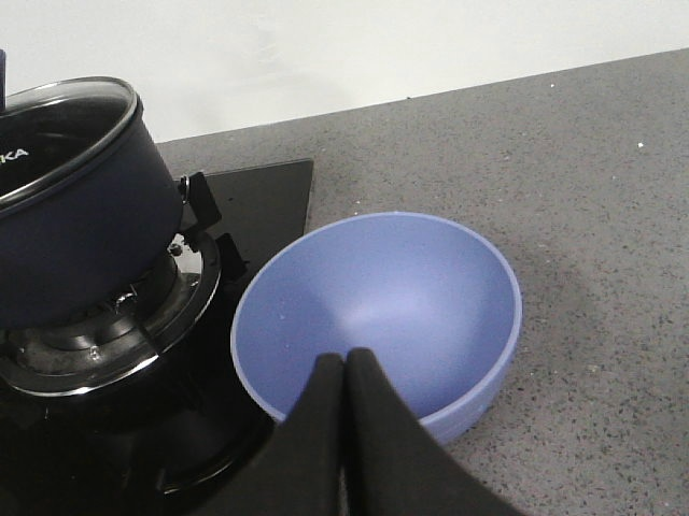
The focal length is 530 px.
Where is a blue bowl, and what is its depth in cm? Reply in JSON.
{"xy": [412, 287], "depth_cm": 35.3}
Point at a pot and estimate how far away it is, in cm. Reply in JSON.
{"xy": [92, 201], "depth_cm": 30.0}
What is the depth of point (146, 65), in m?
0.573
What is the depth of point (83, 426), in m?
0.337
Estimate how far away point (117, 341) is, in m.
0.376
